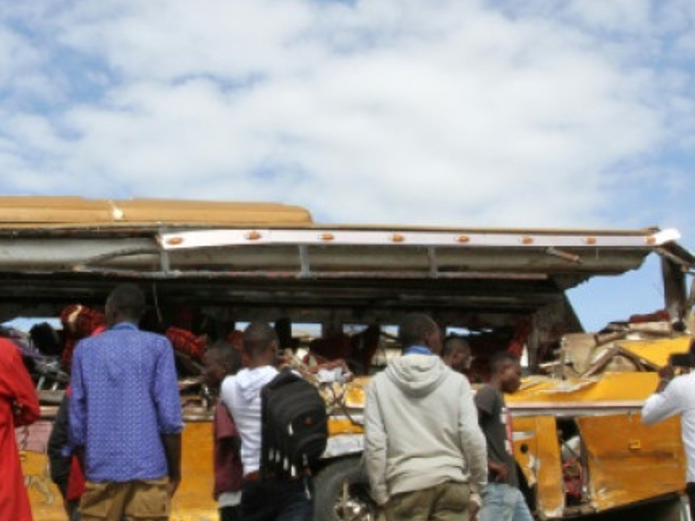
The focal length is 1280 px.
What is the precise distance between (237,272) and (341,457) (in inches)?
70.1

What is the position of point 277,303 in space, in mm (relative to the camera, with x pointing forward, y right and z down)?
(12041, -654, 402)

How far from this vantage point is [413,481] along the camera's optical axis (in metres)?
6.16

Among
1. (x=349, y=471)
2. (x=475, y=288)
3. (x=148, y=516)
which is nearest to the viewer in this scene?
(x=148, y=516)

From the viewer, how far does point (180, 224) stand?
10489 millimetres

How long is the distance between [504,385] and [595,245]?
3520 mm

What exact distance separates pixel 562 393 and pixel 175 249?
10.9ft

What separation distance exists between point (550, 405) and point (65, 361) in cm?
405

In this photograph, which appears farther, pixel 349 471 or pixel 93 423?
pixel 349 471

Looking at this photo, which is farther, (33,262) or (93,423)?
(33,262)

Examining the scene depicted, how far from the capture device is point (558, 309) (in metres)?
12.7

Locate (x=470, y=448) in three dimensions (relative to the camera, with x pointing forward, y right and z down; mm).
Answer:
(6263, 576, 894)

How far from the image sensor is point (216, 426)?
22.2 ft

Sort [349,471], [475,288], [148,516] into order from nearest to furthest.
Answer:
[148,516] → [349,471] → [475,288]

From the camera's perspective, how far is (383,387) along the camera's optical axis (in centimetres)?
632

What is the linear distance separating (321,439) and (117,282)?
480cm

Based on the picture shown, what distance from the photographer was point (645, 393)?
10.7 metres

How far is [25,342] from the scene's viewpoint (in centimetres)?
1061

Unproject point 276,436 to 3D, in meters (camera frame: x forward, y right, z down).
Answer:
(6.38, -0.35, 0.87)

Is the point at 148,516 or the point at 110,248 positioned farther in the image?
the point at 110,248

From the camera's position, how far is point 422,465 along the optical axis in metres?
6.17

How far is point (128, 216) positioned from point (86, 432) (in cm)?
503

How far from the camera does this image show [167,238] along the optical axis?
10.3 metres
